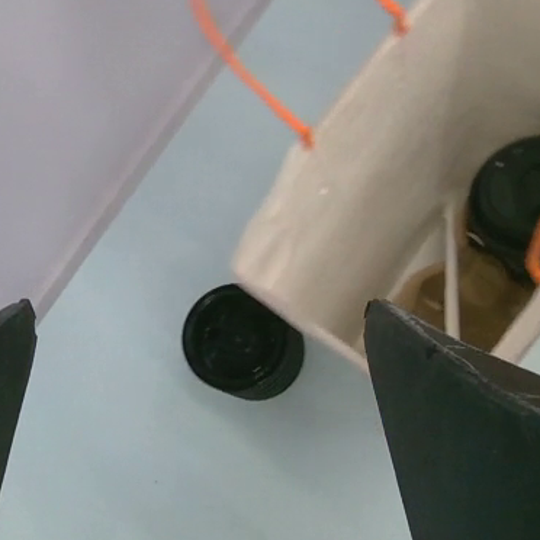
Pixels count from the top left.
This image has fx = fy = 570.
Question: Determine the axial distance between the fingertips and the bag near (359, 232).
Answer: 16.6 cm

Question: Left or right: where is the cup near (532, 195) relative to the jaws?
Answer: Right

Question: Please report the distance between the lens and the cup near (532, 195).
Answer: 36.2 cm

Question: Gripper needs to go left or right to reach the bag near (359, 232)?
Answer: Right

